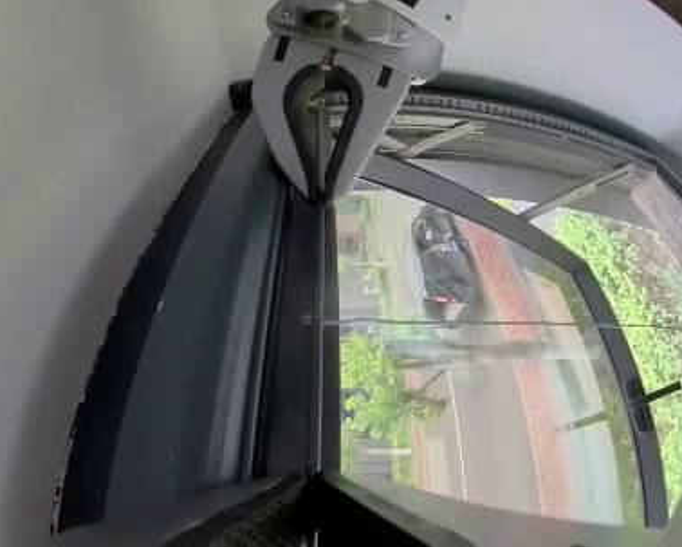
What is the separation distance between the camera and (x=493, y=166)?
494 mm

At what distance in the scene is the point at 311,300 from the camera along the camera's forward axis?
0.14m

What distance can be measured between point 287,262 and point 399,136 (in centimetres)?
38.6

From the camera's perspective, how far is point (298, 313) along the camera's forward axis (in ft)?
0.45

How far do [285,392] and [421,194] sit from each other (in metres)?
0.46

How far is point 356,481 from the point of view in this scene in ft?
0.26

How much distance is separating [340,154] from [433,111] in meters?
0.32

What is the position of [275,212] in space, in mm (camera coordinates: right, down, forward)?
(-41, -40, 172)

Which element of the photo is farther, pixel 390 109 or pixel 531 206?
pixel 531 206

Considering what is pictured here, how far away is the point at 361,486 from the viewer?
74mm

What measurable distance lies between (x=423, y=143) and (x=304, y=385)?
1.515 ft

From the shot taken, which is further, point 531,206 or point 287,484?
point 531,206

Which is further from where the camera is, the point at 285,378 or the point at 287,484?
the point at 285,378

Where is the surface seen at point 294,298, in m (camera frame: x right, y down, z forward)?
(-0.024, 0.013, 0.141)

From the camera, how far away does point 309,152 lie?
0.17m

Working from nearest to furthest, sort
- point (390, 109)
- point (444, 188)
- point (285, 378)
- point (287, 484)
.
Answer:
1. point (287, 484)
2. point (285, 378)
3. point (390, 109)
4. point (444, 188)

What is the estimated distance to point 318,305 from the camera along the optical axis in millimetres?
140

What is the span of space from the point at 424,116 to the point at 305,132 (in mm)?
324

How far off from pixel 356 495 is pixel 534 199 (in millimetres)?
670

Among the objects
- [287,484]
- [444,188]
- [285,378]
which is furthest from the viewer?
[444,188]

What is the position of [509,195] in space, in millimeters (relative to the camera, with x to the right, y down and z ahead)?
(352, -175, 550)

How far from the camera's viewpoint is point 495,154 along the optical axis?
0.47 m

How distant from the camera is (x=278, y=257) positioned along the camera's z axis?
0.510 feet
